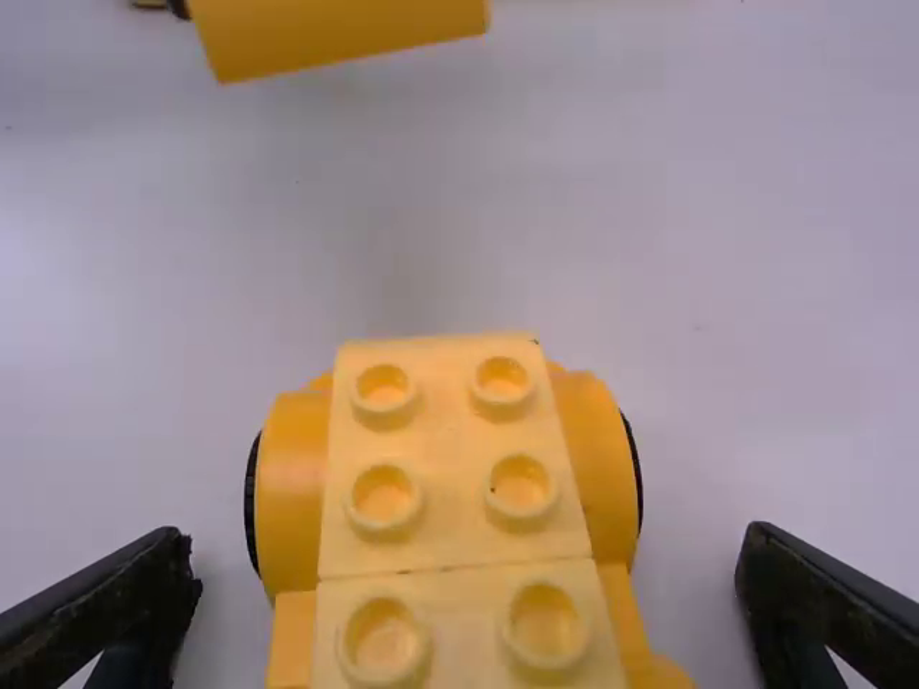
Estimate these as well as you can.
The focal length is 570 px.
How far away from the viewer does the yellow block at 451,474 sit? Tell me briefly.
7.1 cm, roughly.
How far do you have to raise or lower the gripper, in its own frame, to point straight at the yellow block at 451,474? Answer in a sentence.
Move 2.8 cm up.
If I wanted my jaws lined up with the yellow block at 451,474, how far would I slide sideways? Tell me briefly.
About 0.2 cm left, I think.
